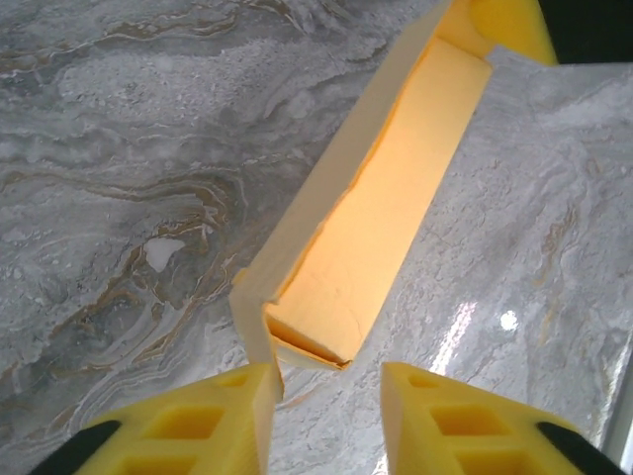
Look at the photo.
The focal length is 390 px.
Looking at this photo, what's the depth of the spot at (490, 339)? I'd say 24.8cm.
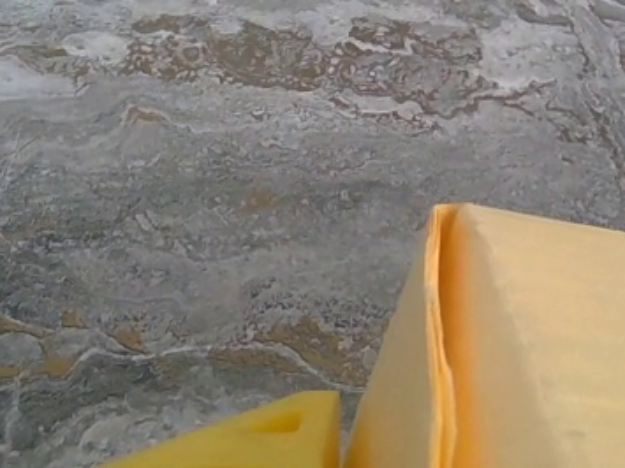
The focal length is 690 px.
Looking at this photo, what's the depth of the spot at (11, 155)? I'd say 17.2cm.
